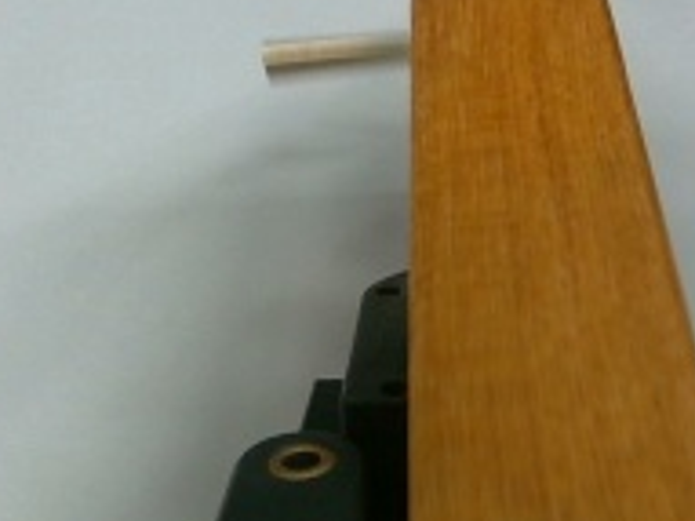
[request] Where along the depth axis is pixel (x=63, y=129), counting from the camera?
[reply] The camera is 24 centimetres from pixel (x=63, y=129).
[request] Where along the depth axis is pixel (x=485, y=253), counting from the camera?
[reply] The camera is 8 centimetres from pixel (x=485, y=253).
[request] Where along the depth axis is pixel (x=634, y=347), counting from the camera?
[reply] The camera is 7 centimetres from pixel (x=634, y=347).
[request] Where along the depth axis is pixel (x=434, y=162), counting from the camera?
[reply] The camera is 9 centimetres from pixel (x=434, y=162).
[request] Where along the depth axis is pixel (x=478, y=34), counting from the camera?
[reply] The camera is 10 centimetres from pixel (x=478, y=34).
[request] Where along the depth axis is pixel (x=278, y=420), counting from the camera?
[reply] The camera is 19 centimetres from pixel (x=278, y=420).
